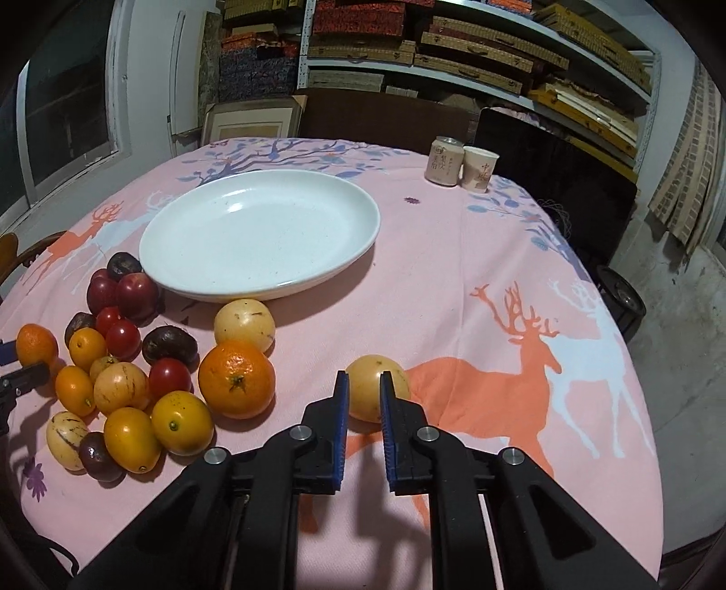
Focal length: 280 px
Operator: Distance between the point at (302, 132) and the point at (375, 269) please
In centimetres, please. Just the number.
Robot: 133.8
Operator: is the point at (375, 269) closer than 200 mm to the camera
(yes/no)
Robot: no
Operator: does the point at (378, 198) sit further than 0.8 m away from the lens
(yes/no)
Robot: no
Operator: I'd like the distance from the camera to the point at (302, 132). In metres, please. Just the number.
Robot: 1.218
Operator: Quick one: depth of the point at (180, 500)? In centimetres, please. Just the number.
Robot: 4.6
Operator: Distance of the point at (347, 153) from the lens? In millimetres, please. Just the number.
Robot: 547
